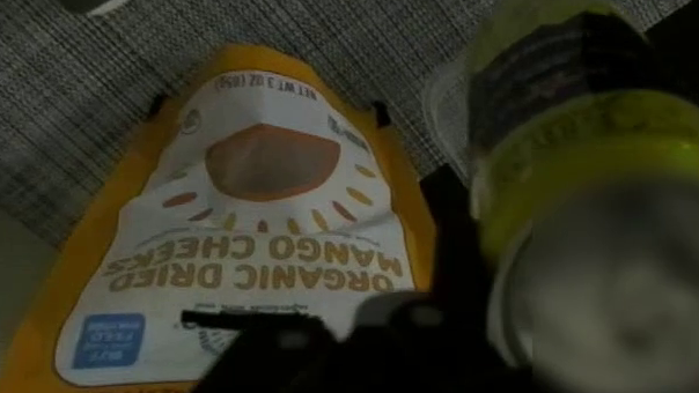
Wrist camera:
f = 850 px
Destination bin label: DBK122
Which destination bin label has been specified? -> DBK122
how much farther is the surface at [95, 297] compared to the surface at [531, 289]
Measure in meters. -> 0.154
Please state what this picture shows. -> The picture shows an orange and white bag of organic dried mango cheeks beside a yellow-green and dark can, with a dark gripper at the lower edge.
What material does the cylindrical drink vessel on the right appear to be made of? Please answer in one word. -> Metal
The container at [446, 108] or the can at [608, 115], which one's closer? -> can
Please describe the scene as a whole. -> In a dimly lit view, an orange and white snack bag appears upside down next to a yellow-green and dark can on the right. A grey woven surface is visible behind them, and dark gripper parts extend into the lower part of the image.
What's the camera's distance to the surface at [58, 81] in meters? -> 0.401
How far apart, point to point, are the surface at [531, 289] and the container at [446, 108] in meters? -> 0.280
